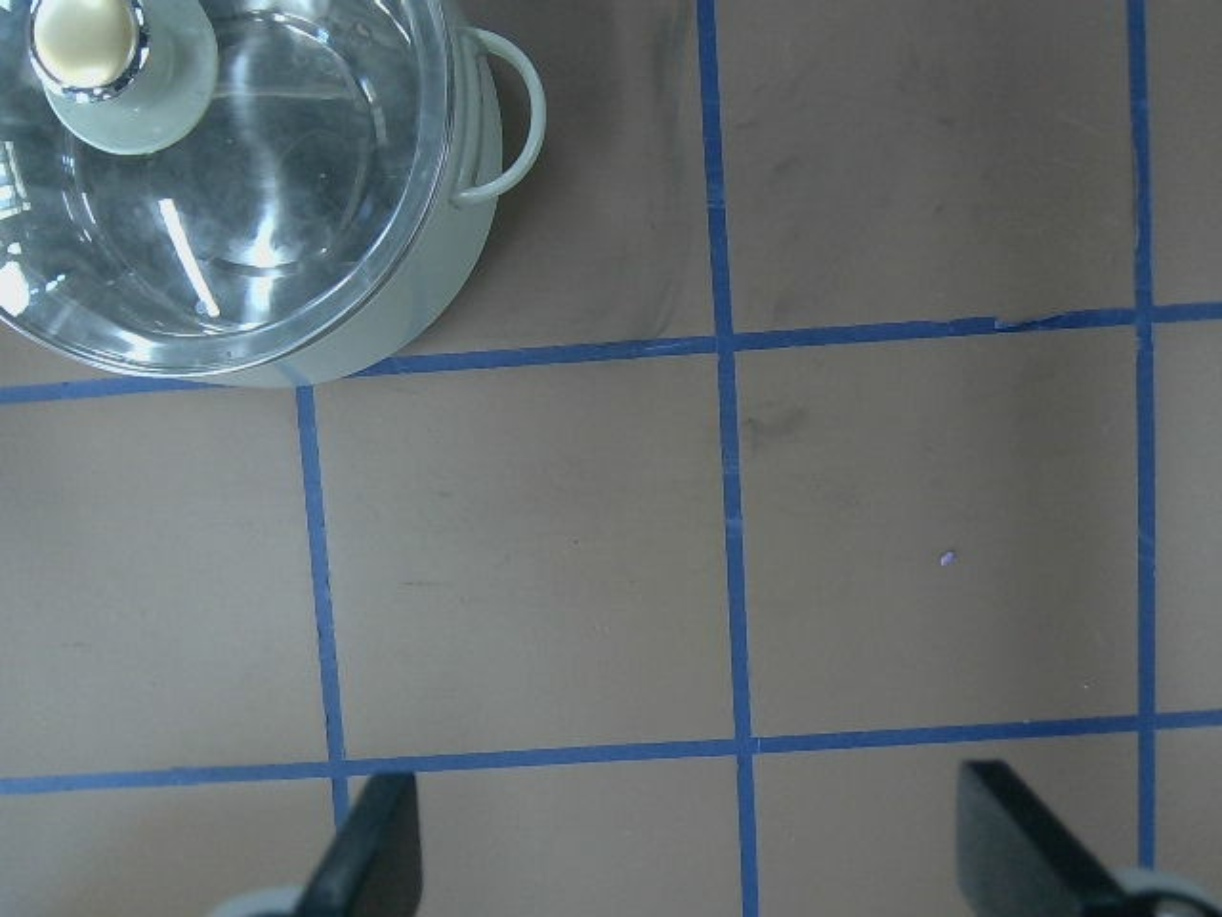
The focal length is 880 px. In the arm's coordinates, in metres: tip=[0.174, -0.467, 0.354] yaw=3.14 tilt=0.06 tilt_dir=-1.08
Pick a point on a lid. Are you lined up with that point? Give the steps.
Lid: at (167, 249)
Going straight down, the gripper lands at: (656, 534)
Gap right in the image ≈ -0.237 m
Gap up in the image ≈ 0.155 m
Image right, in the arm's axes = (cos(yaw), sin(yaw)) = (cos(3.14), sin(3.14)) = (-1.000, 0.002)
Image up, in the arm's axes = (-sin(yaw), cos(yaw)) = (-0.002, -1.000)
Move = gap right × image right + gap up × image up = -0.237 × (-1.000, 0.002) + 0.155 × (-0.002, -1.000) = (0.237, -0.155) m
Goal = tip + move = (0.174, -0.467) + (0.237, -0.155) = (0.411, -0.622) m
Length of the move = √(0.237² + (-0.155)²) = 0.283 m
Lined up (within 0.02 m)? 0.283 ≥ 0.02, so no
